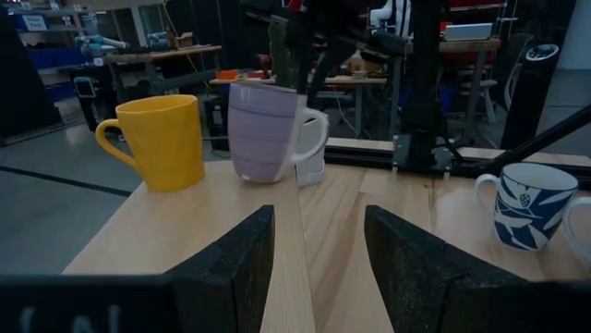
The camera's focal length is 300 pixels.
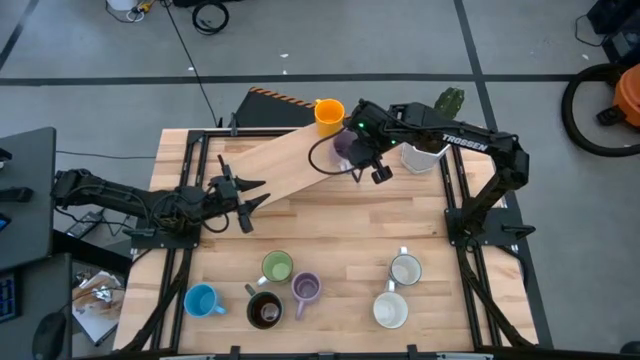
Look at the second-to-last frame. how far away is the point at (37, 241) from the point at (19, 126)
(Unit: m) 2.59
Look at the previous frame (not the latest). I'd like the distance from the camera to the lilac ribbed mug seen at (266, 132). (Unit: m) 0.32
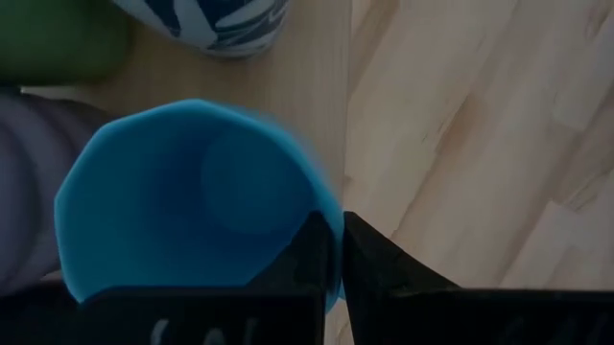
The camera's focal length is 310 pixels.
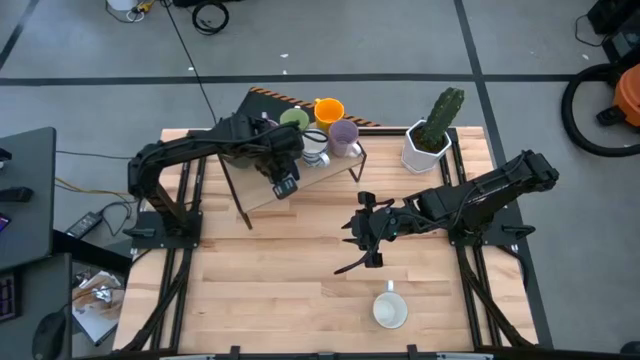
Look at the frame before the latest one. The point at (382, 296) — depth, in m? 0.06
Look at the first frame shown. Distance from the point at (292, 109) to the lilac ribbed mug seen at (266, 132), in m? 0.04
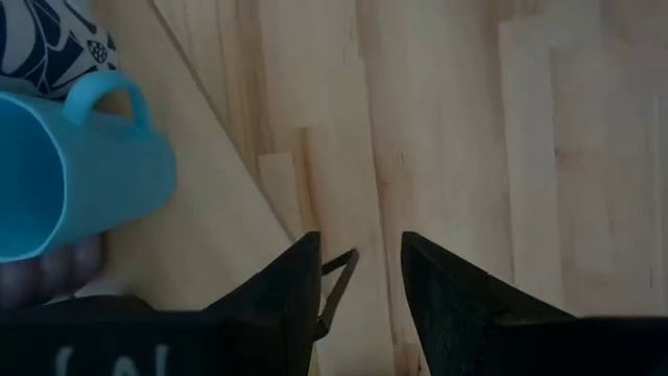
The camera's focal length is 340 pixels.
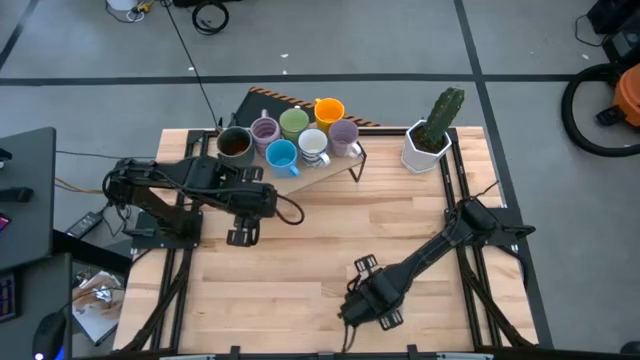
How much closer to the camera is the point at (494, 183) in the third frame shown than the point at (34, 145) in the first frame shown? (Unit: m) 3.01
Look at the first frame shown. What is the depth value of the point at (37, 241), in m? 1.74
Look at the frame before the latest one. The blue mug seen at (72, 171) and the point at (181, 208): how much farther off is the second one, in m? 0.09
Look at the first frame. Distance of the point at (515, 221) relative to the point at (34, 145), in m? 4.42
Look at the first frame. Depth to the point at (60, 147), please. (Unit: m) 3.23
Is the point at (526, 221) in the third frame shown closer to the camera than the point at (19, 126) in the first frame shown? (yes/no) Yes.
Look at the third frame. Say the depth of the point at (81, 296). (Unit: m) 0.09
